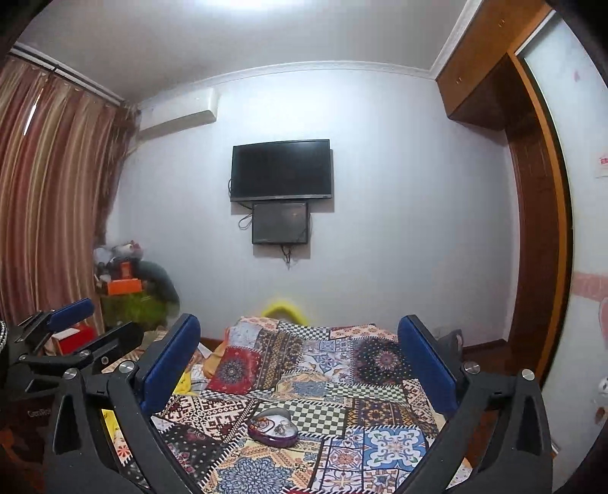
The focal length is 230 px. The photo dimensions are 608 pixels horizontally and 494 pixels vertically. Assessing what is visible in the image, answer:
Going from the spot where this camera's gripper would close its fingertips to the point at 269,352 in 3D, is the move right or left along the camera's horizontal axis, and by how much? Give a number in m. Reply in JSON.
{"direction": "left", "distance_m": 0.101}

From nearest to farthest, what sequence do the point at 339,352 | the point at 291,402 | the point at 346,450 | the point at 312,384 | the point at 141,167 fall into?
the point at 346,450
the point at 291,402
the point at 312,384
the point at 339,352
the point at 141,167

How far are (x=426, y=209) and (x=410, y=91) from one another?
1040 mm

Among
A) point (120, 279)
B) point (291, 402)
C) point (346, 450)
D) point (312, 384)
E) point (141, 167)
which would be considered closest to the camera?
point (346, 450)

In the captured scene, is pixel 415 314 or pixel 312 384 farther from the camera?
pixel 415 314

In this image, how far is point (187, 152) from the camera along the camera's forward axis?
68.17 inches

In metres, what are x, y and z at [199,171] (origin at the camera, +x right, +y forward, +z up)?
(-0.791, 1.720, 0.654)

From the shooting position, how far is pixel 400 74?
1464 mm

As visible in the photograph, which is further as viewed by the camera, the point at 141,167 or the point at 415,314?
the point at 141,167

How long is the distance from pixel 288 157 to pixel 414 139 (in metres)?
0.99

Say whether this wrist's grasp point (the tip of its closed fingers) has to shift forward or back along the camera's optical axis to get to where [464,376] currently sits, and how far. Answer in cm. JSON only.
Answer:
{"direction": "back", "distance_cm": 7.4}

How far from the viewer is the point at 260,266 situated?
66.33 inches

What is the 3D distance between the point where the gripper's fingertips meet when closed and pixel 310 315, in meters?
1.59

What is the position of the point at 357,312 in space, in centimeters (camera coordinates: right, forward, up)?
(43.9, 161.2, -44.0)

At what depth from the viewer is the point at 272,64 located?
1574mm

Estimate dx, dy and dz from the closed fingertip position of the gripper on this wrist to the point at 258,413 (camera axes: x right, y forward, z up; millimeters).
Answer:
(-88, 310, -334)

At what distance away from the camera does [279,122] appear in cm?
162.3

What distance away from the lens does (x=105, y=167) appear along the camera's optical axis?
1519mm

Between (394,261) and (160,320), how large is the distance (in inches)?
75.01

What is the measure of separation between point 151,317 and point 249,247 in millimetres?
973

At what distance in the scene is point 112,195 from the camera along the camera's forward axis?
172.9 cm

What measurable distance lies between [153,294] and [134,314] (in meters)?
0.26

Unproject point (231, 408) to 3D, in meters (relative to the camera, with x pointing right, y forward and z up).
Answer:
(-0.153, 0.449, -0.370)

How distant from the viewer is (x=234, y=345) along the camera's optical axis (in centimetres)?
83.4

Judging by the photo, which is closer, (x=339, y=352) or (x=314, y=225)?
(x=339, y=352)

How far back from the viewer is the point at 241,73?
64.22 inches

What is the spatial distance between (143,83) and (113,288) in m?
1.93
